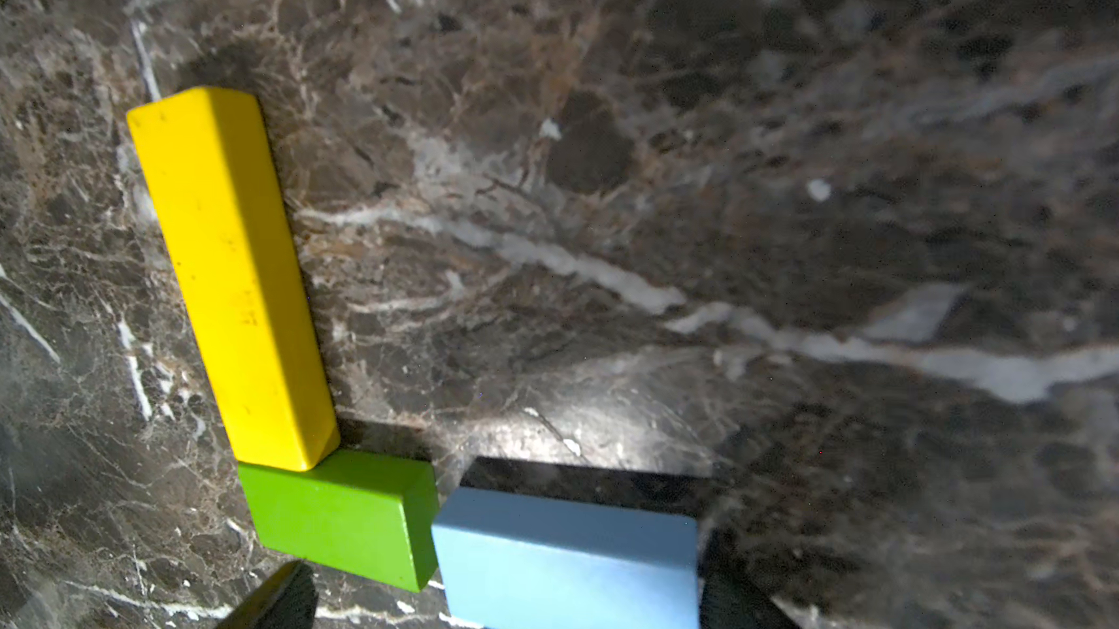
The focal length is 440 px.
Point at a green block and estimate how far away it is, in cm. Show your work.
Pixel: (346, 515)
Edge pixels: (330, 566), (347, 451)
Size in pixels = sqrt((347 - 330)^2 + (566 - 451)^2) = 116 px
Real size ≈ 3.2 cm
Distance from the camera = focal length * real size / size in pixels = 440 * 3.2 / 116 = 12.1 cm
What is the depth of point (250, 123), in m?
0.100
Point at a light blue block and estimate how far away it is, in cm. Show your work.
Pixel: (577, 577)
Edge pixels: (439, 565), (698, 600)
Size in pixels = sqrt((698 - 439)^2 + (600 - 565)^2) = 261 px
Real size ≈ 5.8 cm
Distance from the camera = focal length * real size / size in pixels = 440 * 5.8 / 261 = 9.8 cm
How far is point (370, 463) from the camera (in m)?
0.120
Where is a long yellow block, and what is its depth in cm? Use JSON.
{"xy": [198, 133], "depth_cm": 9.6}
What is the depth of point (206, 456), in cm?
16.2
